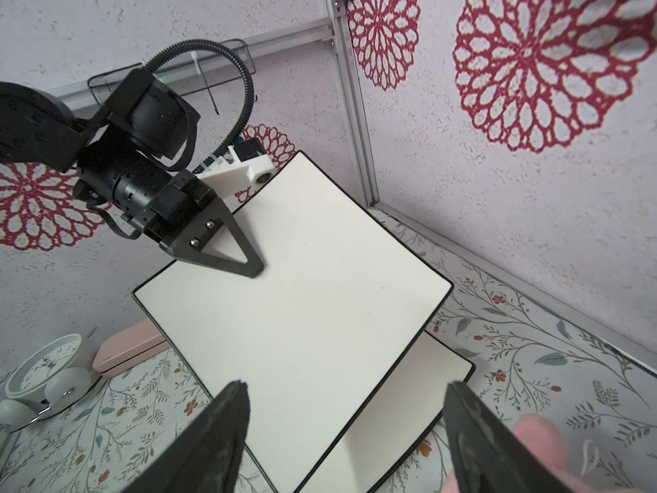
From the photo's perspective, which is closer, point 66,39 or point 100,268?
point 66,39

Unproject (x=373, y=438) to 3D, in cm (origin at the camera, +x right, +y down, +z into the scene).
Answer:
(4.8, 19.0, 29.4)

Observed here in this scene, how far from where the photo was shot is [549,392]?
276 millimetres

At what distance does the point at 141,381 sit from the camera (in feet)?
1.512

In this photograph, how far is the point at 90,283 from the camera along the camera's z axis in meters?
0.576

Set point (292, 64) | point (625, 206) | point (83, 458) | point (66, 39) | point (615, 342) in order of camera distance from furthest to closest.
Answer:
point (292, 64) > point (66, 39) > point (83, 458) > point (615, 342) > point (625, 206)

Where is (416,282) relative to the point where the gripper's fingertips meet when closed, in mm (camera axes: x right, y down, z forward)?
(81, -16, 169)

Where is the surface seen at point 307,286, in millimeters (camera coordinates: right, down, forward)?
(-20, 37, 276)

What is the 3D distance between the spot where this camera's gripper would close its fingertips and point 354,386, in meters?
0.163

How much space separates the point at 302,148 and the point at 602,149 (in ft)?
1.712

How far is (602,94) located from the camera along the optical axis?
0.801 ft

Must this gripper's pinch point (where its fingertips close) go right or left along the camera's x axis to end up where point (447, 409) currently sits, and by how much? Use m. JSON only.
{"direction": "right", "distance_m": 0.033}

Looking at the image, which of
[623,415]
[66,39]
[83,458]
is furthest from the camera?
[66,39]

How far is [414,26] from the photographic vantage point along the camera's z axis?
0.401 m

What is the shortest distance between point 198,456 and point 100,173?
30.5 cm

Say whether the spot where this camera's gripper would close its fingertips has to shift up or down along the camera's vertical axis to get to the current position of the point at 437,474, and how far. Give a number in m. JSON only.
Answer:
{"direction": "down", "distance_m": 0.153}

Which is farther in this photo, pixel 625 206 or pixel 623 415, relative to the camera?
pixel 625 206

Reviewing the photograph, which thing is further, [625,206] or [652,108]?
[625,206]

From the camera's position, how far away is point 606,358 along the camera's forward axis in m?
0.282

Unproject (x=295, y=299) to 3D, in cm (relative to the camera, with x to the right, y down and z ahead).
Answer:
(-3.1, 4.8, 27.4)

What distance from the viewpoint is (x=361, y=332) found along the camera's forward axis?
10.09 inches

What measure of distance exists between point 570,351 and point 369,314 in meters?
0.246

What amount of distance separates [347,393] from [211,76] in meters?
0.528

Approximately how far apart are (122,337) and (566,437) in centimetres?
63.7

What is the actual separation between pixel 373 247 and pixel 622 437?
0.274 meters

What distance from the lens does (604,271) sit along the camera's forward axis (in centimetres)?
30.8

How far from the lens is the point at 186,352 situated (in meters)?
0.267
